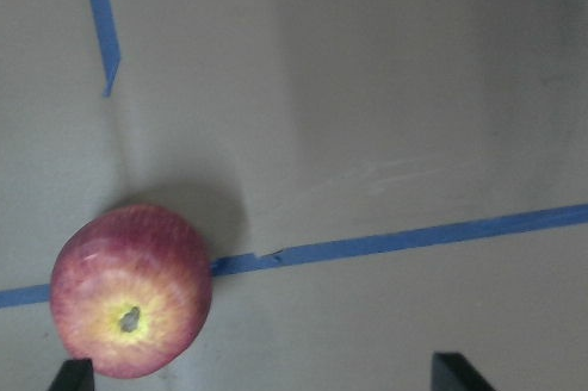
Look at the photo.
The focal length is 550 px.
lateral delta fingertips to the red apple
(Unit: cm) left: 4.9
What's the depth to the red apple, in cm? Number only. 24.0
